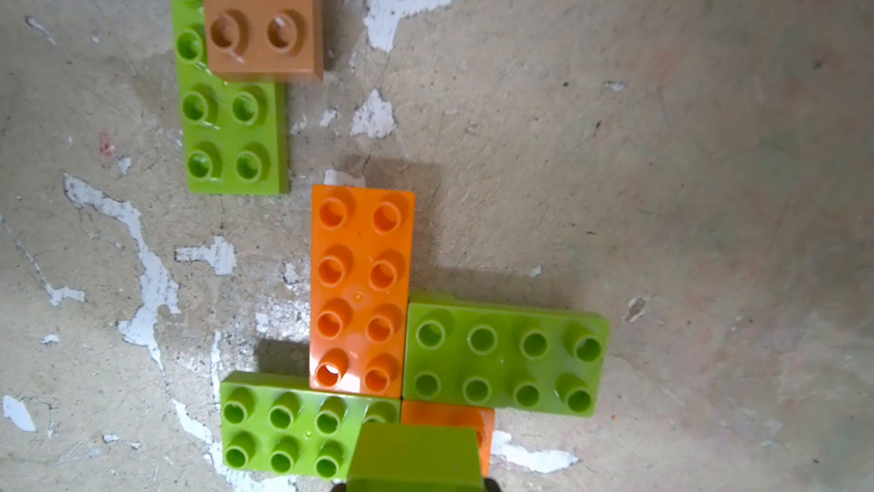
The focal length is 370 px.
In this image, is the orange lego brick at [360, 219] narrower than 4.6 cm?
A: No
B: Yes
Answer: B
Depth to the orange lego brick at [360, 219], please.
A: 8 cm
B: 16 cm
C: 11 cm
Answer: C
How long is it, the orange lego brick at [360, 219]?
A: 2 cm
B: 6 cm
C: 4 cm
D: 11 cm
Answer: B
